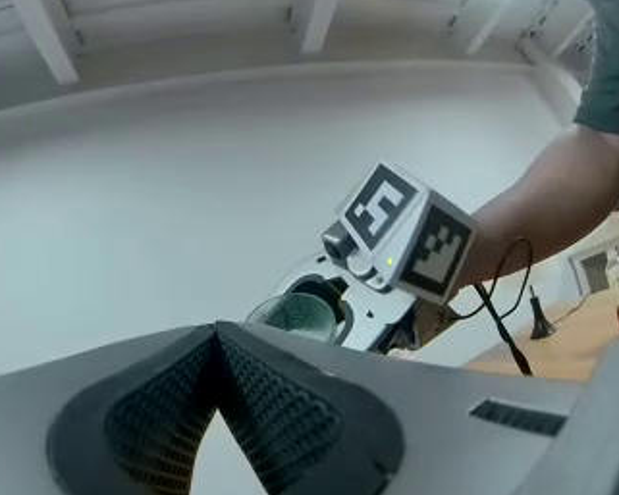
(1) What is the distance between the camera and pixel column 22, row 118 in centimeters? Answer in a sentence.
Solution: Measured from the camera, pixel column 22, row 118 is 113.9 cm away.
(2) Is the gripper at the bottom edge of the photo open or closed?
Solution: Its fingertips are together at the far end, so it looks closed.
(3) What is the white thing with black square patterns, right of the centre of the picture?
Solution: A block with printed square markers
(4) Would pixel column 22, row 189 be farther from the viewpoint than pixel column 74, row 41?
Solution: yes
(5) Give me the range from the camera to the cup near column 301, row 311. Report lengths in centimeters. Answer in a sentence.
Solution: The distance between the lens and the cup near column 301, row 311 is 30.9 cm.
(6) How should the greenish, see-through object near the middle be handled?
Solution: Grip it gently and steadily, as it may be breakable or slippery.
